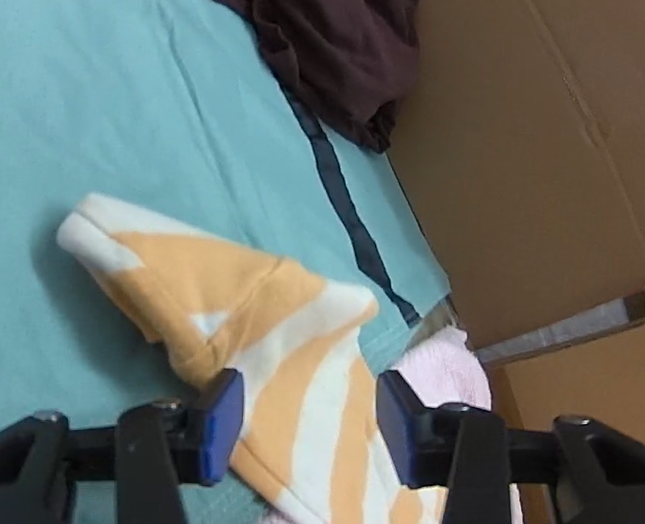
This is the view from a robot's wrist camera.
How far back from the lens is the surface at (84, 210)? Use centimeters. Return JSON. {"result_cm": 15.1}
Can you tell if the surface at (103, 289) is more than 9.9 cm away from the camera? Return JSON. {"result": true}
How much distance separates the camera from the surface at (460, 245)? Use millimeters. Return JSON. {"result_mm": 479}
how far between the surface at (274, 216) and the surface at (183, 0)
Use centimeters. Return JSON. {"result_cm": 13.6}
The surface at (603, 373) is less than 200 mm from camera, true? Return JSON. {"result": false}
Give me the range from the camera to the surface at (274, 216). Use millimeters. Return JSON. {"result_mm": 277}
